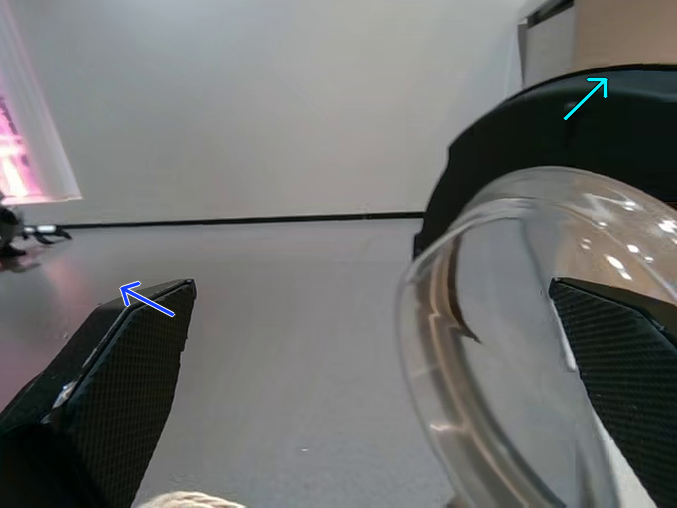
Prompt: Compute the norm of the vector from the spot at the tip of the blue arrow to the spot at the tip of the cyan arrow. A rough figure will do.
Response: 1.55 metres

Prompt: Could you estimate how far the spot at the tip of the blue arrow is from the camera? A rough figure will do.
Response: 1.46 metres

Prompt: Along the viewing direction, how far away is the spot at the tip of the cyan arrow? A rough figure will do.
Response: 0.22 metres

